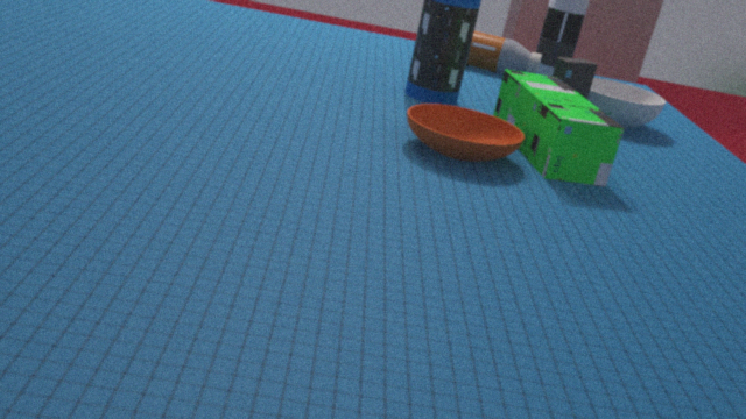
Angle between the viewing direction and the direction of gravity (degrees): 67
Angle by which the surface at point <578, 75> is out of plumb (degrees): 0
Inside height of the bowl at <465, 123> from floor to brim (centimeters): 2.5
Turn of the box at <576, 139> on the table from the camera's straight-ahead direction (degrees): 12
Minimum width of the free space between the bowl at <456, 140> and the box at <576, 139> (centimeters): 1.4
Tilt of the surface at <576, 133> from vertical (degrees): 0
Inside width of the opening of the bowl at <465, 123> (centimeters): 10.4
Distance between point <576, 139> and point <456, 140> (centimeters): 10.9
